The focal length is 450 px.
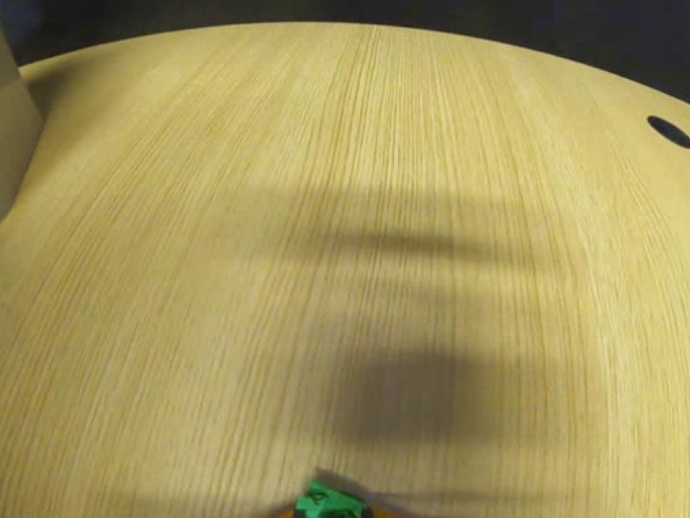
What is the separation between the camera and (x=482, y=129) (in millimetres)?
264

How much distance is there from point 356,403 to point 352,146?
164 mm

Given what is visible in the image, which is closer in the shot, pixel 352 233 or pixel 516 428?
pixel 516 428

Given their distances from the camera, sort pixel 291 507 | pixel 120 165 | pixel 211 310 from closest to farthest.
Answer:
pixel 291 507 → pixel 211 310 → pixel 120 165

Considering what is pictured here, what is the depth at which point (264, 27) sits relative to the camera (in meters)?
0.382

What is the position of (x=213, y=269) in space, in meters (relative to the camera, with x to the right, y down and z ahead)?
(-0.059, 0.004, 0.193)

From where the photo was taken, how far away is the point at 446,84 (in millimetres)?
301

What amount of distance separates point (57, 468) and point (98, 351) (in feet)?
0.203

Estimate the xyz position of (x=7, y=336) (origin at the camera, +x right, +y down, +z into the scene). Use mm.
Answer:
(-171, 35, 172)

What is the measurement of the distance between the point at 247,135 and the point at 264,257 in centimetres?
10.7

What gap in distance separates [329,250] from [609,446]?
6.17 inches

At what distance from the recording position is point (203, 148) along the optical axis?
0.249 m

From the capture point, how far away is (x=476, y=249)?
0.201m

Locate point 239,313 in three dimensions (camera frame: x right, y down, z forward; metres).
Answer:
(-0.044, 0.025, 0.178)

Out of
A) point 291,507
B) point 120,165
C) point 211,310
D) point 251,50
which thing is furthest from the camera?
point 251,50

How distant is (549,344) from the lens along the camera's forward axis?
0.560 ft

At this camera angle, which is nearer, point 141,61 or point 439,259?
point 439,259

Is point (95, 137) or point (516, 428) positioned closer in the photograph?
point (516, 428)

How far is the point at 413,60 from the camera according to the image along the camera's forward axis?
0.327 meters

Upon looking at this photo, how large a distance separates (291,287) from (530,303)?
0.348ft

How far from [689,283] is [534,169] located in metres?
0.119

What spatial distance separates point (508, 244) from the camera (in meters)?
0.204

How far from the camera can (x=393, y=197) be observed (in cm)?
22.1
